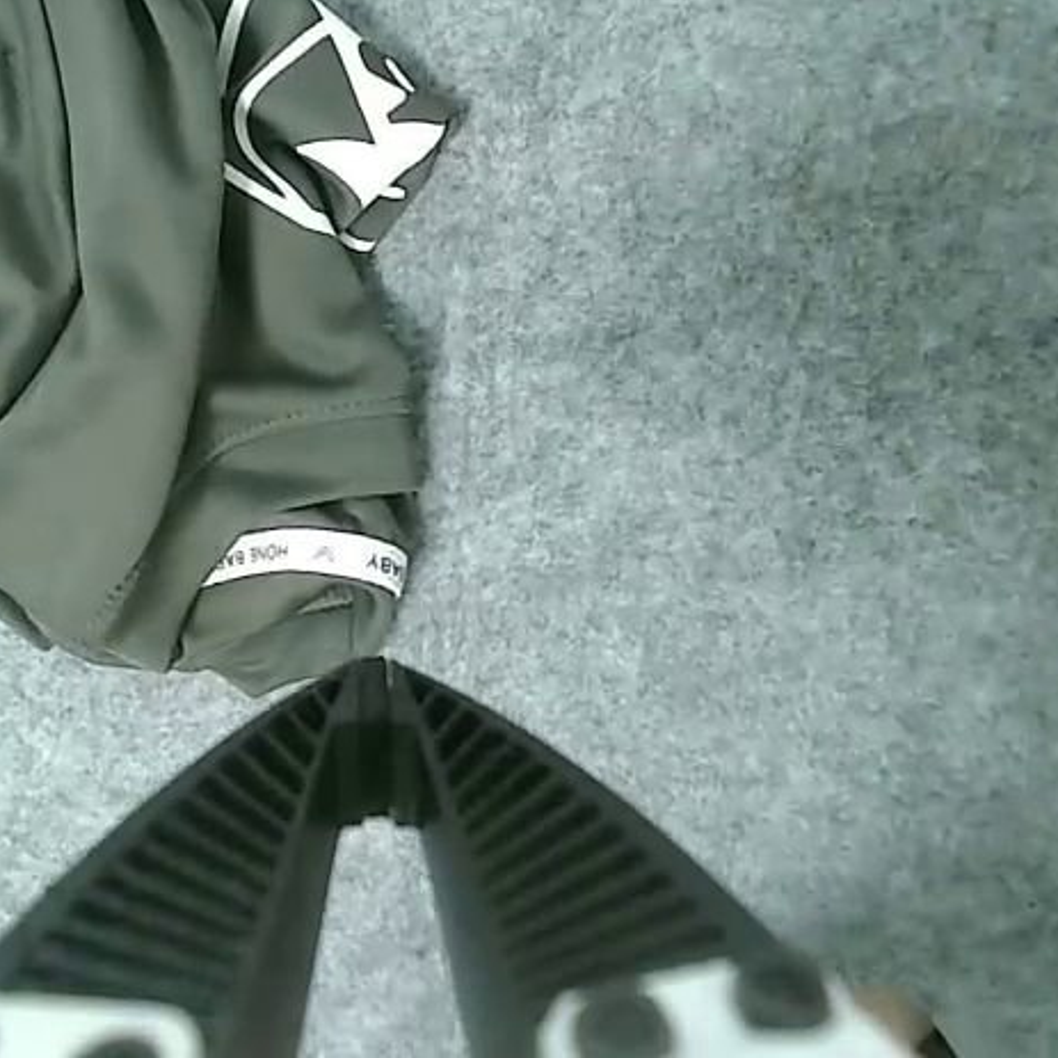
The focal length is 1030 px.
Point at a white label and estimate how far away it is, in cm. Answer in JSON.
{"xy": [332, 554], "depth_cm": 23.3}
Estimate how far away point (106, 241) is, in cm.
21.2
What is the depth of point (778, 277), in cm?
23.3
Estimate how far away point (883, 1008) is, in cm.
24.0
